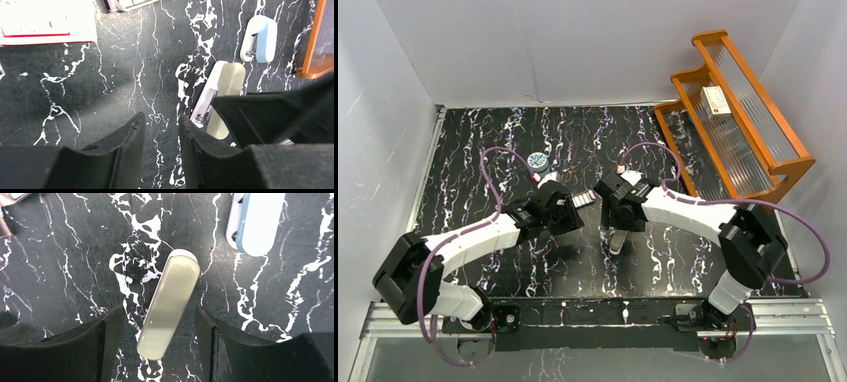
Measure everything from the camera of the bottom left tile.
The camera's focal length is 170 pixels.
Operator: Is the light blue stapler at column 258, row 220 less than 6 centimetres from the gripper's fingertips? Answer yes or no.
Robot: No
